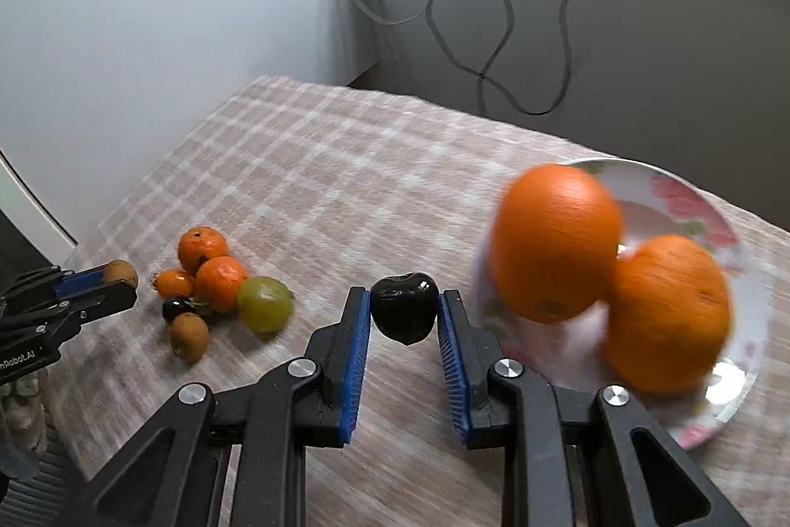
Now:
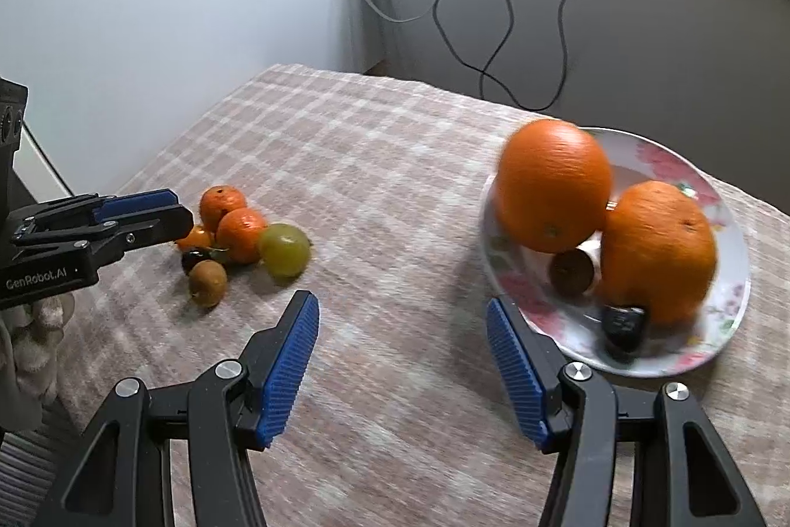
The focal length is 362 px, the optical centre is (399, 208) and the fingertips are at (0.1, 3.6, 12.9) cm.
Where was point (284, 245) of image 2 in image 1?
[262, 302]
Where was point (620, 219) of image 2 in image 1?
[631, 290]
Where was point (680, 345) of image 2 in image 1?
[684, 416]
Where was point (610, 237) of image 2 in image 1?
[620, 312]
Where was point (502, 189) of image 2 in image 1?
[496, 255]
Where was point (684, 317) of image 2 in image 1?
[691, 387]
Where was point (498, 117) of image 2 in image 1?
[497, 139]
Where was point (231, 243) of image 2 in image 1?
[209, 296]
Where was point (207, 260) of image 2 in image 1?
[187, 313]
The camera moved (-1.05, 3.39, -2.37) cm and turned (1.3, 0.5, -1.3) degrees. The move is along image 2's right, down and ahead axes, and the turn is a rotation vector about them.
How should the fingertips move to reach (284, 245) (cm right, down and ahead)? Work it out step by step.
In image 1: (262, 302)
Lens distortion: too large to triangulate
Estimated depth ~ 21.4 cm
Right of the camera ~ -7.1 cm
Down from the camera ~ 2.3 cm
From the fingertips = (right, down, depth) - fingertips = (-7.1, 2.3, 21.4) - (0.1, 3.6, 12.9) = (-7.2, -1.3, 8.5) cm
Between the fingers? no
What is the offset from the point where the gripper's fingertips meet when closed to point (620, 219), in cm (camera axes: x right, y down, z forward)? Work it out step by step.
In image 1: (631, 290)
Lens distortion: too large to triangulate
Estimated depth ~ 15.0 cm
Right of the camera ~ 10.6 cm
Down from the camera ~ 0.5 cm
From the fingertips = (right, down, depth) - fingertips = (10.6, 0.5, 15.0) - (0.1, 3.6, 12.9) = (10.5, -3.1, 2.1) cm
Between the fingers? no
